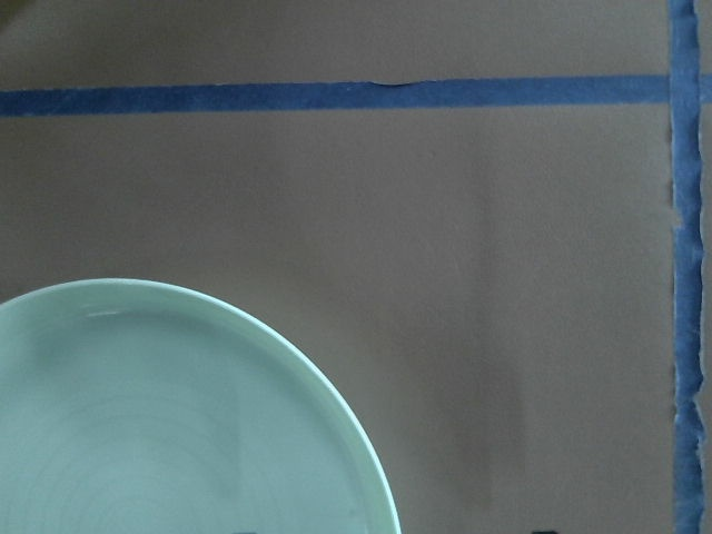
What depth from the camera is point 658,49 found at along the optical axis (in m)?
0.174

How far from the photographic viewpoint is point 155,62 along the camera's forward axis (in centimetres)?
19.1

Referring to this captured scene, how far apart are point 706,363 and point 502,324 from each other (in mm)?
68

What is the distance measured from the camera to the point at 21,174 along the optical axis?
0.642 feet

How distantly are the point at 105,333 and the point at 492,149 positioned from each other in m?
0.150

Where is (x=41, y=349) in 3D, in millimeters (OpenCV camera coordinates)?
(-111, 29, 182)

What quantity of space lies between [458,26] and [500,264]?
8.4 cm

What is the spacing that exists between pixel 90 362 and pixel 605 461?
181mm

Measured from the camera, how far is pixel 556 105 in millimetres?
177

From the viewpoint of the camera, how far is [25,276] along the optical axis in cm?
19.5

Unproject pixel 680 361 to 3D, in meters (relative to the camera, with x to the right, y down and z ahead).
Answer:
(0.108, 0.031, 0.172)

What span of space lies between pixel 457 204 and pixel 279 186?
6.4 centimetres

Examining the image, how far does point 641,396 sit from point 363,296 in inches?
3.91

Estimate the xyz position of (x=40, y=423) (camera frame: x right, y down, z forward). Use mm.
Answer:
(-113, 55, 184)

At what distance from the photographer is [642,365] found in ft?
0.568

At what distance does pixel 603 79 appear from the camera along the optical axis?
176mm

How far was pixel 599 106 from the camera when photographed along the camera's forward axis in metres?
0.176

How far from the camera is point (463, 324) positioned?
0.179 meters
